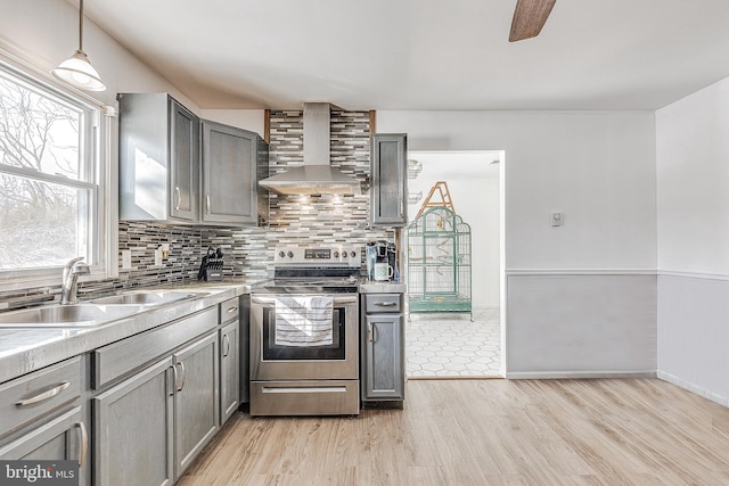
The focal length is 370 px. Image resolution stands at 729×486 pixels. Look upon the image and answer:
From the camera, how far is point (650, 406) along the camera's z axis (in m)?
2.68

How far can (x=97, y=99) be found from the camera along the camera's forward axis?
2059mm

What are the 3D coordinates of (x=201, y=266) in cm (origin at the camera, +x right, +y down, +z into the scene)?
(-139, 20, 312)

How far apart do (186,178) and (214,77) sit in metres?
0.83

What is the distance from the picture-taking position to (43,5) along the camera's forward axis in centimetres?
172

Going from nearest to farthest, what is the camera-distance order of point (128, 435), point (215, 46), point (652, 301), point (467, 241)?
point (128, 435)
point (215, 46)
point (652, 301)
point (467, 241)

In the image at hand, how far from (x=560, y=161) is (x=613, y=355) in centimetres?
182

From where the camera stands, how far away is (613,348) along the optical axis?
330cm

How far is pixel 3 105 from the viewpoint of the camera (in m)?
1.59

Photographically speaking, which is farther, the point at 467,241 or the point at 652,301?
the point at 467,241

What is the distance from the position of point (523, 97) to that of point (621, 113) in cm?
107

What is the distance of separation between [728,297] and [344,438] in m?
2.96

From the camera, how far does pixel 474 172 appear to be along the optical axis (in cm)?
590

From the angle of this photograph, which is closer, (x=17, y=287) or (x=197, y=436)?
(x=17, y=287)

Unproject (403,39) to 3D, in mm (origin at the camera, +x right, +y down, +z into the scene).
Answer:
(234, -1217, 2186)

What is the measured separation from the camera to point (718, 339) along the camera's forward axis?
278cm

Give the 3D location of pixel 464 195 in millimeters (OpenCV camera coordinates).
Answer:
(1791, -860, 6582)

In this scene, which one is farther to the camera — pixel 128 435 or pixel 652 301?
pixel 652 301

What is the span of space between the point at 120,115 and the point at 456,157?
12.5 feet

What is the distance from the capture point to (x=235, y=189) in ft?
9.25

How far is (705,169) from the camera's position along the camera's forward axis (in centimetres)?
291

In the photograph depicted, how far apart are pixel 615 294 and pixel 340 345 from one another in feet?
8.43

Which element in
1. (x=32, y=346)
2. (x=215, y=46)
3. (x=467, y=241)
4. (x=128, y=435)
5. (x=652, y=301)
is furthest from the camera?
(x=467, y=241)
